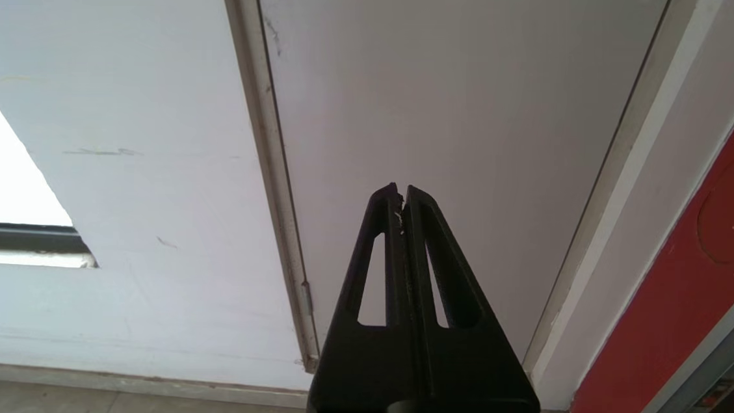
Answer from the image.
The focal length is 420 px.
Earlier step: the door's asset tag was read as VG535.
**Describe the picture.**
A black gripper points towards a plain pale panel set in a frame, with a white wall and a bright opening on the left and a red surface on the right.

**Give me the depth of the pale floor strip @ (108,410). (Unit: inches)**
46.3

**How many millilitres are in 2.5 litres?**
There are 2,500 millilitres in 2.5 litres.

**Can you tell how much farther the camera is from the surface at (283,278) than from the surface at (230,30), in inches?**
11.4

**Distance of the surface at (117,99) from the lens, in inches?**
25.0

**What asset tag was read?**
The asset tag was VG535.

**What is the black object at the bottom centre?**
A two-fingered gripper

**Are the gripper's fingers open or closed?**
Closed, or nearly so

